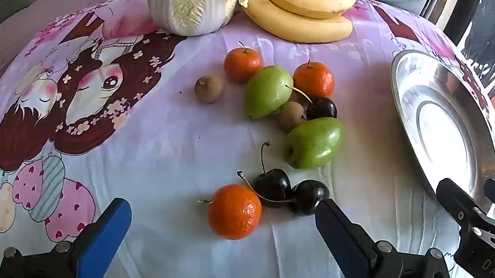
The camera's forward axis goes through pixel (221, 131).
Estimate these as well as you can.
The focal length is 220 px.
**In the camera's frame, with x right, y down, z forward, what is the (x, y, z) position of the tangerine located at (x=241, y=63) in inches?**
[0.7, -2.8, 7.7]

